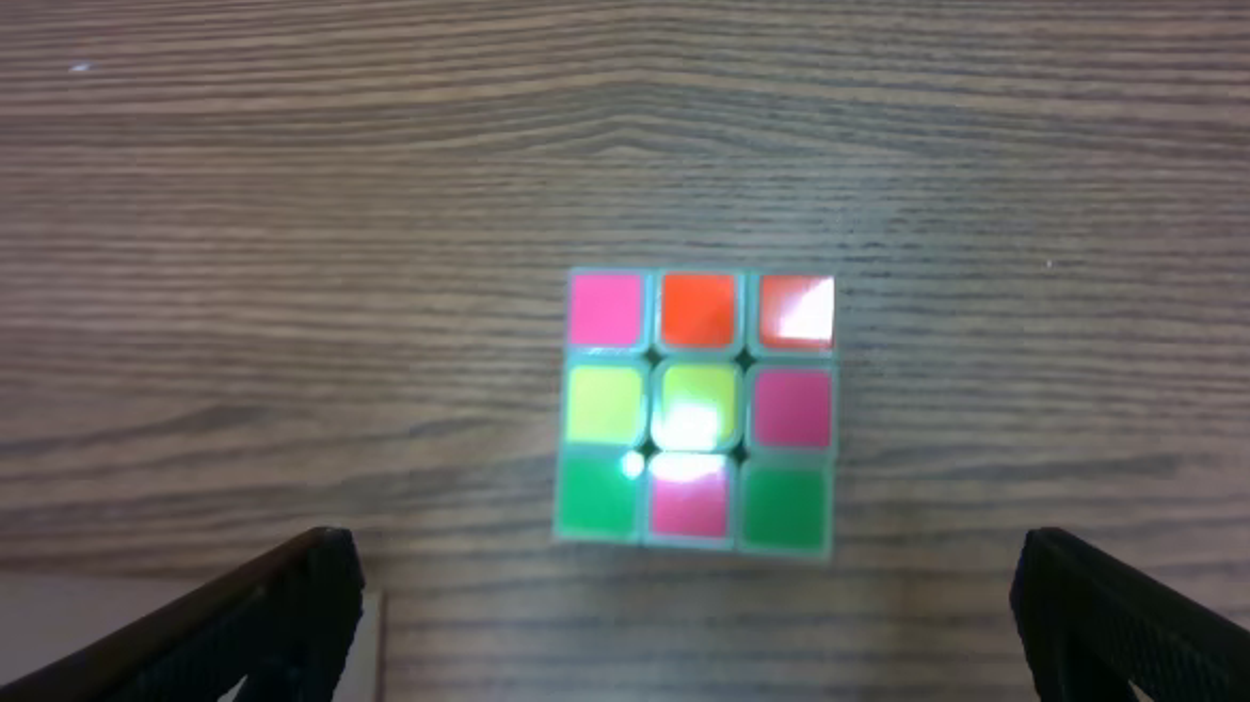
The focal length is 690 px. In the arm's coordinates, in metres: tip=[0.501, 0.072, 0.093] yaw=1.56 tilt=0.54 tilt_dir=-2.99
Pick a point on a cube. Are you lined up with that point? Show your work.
Cube: at (698, 391)
Going straight down, the gripper lands at: (697, 515)
Gap right in the image ≈ 0.001 m
Gap up in the image ≈ 0.024 m
Image right, in the arm's axes = (cos(yaw), sin(yaw)) = (cos(1.56), sin(1.56)) = (0.011, 1.000)
Image up, in the arm's axes = (-sin(yaw), cos(yaw)) = (-1.000, 0.011)
Move = gap right × image right + gap up × image up = 0.001 × (0.011, 1.000) + 0.024 × (-1.000, 0.011) = (-0.024, 0.001) m
New position = tip + move = (0.501, 0.072) + (-0.024, 0.001) = (0.477, 0.073) m
Distance to move = √((-0.024)² + 0.001²) = 0.024 m
Lined up (within 0.02 m)? 0.024 ≥ 0.02, so no
